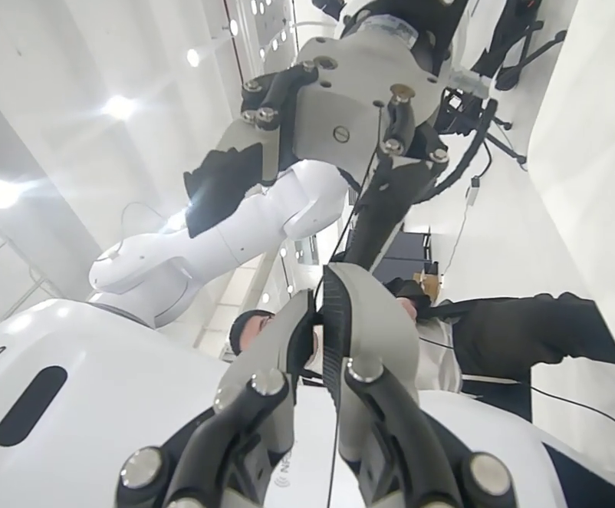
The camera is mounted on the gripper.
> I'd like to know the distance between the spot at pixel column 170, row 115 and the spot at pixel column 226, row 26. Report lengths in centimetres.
Estimated: 171.7 centimetres.
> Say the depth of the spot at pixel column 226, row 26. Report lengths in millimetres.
The depth is 5523 millimetres.
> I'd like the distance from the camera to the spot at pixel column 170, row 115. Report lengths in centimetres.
Estimated at 499.8 centimetres.
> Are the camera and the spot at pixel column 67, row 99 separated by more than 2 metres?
Yes
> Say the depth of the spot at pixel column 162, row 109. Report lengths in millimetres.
4877 millimetres.
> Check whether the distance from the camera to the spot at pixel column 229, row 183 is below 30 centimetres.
Yes
